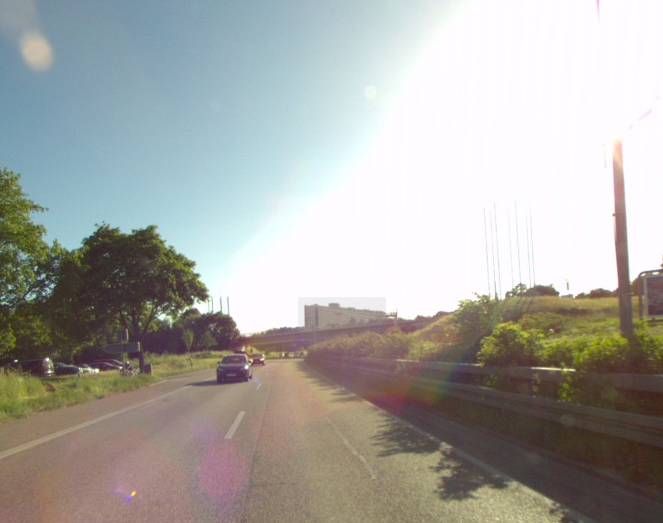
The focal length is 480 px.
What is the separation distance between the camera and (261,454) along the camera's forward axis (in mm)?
7348

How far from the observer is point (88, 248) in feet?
108

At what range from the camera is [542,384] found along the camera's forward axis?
7.33 meters

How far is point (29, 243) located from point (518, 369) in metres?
27.8

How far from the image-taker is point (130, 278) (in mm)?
35459

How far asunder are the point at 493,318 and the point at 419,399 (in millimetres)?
2872

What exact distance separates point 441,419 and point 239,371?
16.6 metres

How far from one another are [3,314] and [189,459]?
105 ft

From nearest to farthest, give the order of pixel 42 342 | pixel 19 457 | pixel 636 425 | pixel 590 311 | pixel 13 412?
pixel 636 425, pixel 19 457, pixel 13 412, pixel 42 342, pixel 590 311

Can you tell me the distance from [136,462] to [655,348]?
743cm

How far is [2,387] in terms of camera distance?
15.6 metres

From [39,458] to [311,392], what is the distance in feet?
37.7

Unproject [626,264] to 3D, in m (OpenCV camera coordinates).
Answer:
(4.24, 0.12, 7.56)

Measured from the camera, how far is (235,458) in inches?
278

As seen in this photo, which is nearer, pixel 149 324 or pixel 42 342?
pixel 149 324

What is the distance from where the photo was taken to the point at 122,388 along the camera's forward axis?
65.9 ft

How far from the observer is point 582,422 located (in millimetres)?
6098

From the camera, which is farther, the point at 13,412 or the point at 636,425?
the point at 13,412

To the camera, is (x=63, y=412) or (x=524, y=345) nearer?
(x=524, y=345)

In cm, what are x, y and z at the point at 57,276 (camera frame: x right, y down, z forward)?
(-1830, 97, 3042)

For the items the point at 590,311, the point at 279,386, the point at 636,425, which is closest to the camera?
the point at 636,425

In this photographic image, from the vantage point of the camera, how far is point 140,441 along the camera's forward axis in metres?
8.50

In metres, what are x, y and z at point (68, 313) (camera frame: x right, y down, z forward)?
(-22.84, 4.47, 39.09)
